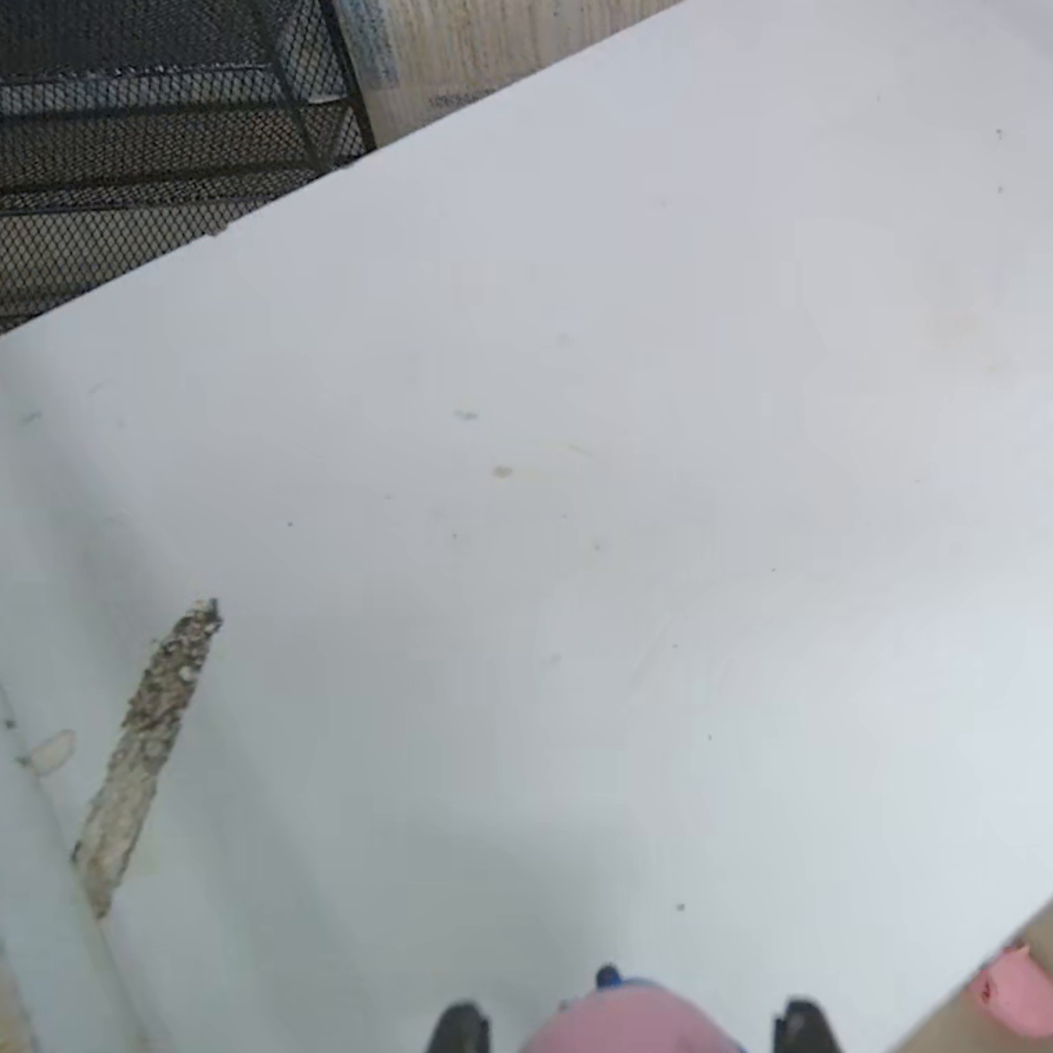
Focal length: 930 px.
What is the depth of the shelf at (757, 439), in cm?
18.8
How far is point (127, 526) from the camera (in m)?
0.173
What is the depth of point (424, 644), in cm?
16.5
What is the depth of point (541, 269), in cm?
19.9
